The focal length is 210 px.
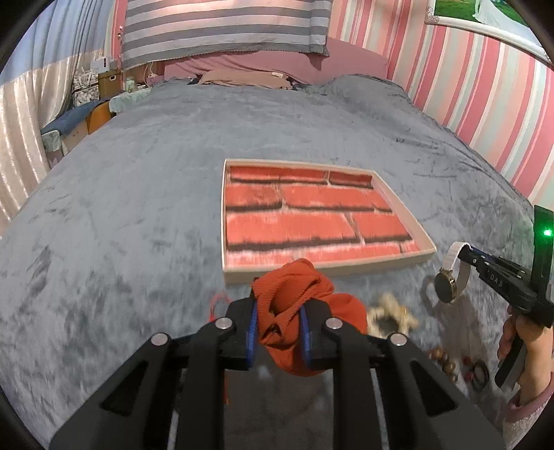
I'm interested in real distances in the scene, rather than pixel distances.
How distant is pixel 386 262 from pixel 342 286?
0.235ft

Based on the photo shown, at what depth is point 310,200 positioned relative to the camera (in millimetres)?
374

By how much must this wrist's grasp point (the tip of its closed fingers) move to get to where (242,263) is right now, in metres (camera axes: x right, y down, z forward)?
(-0.043, 0.010, 0.126)

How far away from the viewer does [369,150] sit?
2.112ft

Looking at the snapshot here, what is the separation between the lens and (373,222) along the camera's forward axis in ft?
1.181

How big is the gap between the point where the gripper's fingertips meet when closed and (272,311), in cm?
3.8

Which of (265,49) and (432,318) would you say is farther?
(265,49)

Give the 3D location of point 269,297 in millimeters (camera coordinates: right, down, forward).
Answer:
(-4, 31, 92)

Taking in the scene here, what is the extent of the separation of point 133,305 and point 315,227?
27.4cm

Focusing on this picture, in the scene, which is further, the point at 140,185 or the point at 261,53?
the point at 261,53

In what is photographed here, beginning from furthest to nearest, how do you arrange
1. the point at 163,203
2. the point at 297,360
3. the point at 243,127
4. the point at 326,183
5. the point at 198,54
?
the point at 198,54 → the point at 243,127 → the point at 326,183 → the point at 163,203 → the point at 297,360

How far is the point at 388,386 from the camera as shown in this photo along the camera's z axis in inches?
1.92

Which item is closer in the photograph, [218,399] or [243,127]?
[218,399]

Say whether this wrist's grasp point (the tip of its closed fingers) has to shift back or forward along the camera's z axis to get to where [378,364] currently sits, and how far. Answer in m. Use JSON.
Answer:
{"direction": "back", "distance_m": 0.071}

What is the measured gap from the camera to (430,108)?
112.4cm

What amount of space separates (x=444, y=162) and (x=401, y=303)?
2.086 ft

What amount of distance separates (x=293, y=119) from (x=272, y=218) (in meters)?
0.563

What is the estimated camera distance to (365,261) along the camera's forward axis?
246 millimetres

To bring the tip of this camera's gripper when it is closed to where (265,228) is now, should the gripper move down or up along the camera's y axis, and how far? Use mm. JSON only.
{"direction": "up", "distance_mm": 33}

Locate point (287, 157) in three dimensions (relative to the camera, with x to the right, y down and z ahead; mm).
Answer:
(22, -164, 483)

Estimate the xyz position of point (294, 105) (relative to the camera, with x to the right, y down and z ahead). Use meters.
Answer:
(0.081, -0.586, 0.911)

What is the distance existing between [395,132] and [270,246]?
0.871m

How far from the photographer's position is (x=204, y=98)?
2.745 ft

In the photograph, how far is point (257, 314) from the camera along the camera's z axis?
87 millimetres

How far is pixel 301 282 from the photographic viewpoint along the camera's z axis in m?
0.095

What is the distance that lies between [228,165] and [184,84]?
3.951ft

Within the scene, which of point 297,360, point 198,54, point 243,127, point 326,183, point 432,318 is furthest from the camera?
point 198,54
